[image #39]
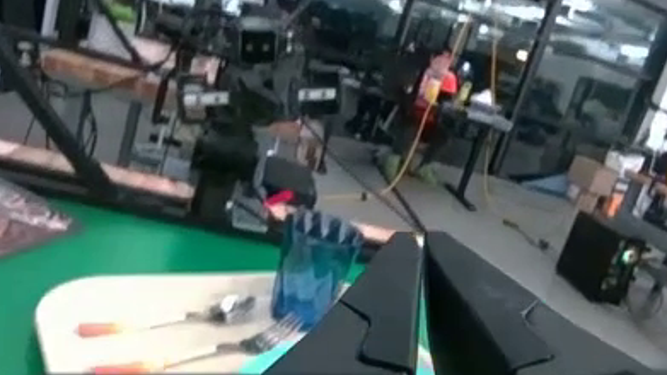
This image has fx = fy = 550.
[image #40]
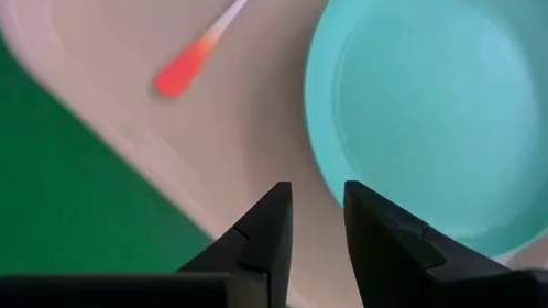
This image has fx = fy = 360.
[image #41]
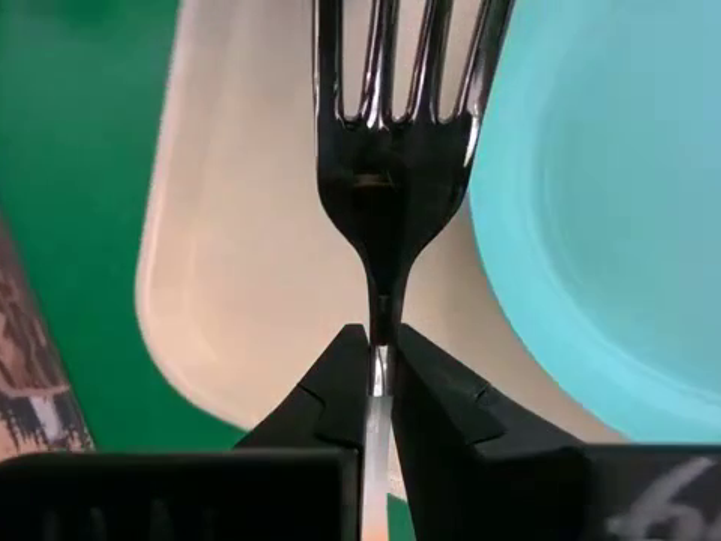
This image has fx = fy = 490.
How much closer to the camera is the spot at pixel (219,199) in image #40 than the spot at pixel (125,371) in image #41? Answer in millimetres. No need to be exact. 61
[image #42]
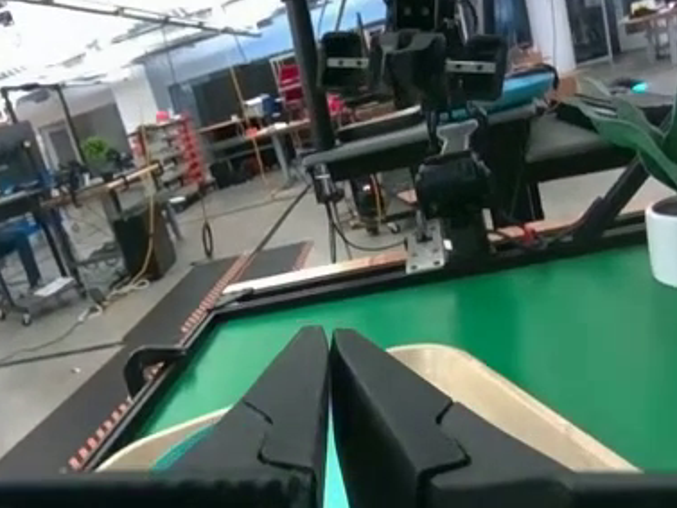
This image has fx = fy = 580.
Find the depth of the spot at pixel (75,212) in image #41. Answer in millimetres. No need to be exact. 341
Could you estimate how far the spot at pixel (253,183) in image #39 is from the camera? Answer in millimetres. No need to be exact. 847
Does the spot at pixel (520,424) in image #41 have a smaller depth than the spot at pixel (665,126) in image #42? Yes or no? Yes.
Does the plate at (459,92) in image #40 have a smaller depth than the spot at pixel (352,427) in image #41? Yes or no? No.
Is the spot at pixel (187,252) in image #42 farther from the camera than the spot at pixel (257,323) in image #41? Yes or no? Yes.
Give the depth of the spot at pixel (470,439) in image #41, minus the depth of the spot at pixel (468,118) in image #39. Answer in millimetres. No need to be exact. -4518
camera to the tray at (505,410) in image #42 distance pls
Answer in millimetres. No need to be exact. 467
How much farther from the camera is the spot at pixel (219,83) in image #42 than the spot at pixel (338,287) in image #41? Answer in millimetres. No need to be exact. 4778
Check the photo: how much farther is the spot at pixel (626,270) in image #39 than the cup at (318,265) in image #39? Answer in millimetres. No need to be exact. 2826
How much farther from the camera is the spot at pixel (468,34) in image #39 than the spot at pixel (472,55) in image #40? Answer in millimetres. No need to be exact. 4398
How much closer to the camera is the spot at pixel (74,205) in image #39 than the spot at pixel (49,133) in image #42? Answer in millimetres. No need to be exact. 3844
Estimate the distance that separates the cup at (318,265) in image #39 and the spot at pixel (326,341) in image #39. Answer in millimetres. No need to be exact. 536
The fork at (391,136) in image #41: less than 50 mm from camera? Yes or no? No.
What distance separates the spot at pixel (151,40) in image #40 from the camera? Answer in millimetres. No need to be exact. 267
